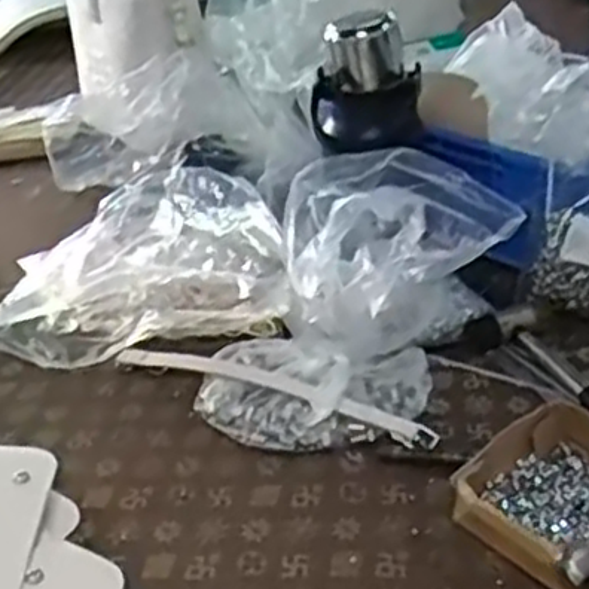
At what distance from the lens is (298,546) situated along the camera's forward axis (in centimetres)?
65.0

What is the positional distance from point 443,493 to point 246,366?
0.683ft

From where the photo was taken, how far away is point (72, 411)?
0.811 m

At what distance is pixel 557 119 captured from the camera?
0.806 metres

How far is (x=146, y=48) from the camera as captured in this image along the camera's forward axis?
119.7cm

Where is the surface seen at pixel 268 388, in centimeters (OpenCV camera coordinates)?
(-2.1, 7.6, 76.2)

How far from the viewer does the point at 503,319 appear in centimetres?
81.8

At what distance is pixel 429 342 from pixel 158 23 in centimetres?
59.0

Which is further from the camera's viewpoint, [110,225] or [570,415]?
[110,225]

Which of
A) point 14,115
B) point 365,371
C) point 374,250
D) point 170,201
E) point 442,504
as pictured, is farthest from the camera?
point 14,115

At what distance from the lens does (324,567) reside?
2.072ft

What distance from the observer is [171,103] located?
1170 mm

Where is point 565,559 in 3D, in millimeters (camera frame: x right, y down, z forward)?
(142, 139, 485)

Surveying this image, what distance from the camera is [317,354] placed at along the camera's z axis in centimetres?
78.1

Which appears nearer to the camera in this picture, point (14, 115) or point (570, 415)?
point (570, 415)

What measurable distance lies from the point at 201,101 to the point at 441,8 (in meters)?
0.307

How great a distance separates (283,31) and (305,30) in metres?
0.041

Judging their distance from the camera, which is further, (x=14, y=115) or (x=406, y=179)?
(x=14, y=115)

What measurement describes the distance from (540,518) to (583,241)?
268mm

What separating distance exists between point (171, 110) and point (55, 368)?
1.415ft

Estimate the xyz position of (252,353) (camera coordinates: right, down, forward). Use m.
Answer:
(-0.036, 0.050, 0.812)

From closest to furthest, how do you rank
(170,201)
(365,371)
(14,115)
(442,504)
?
1. (442,504)
2. (365,371)
3. (170,201)
4. (14,115)

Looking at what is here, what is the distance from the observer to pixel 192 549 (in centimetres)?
66.3
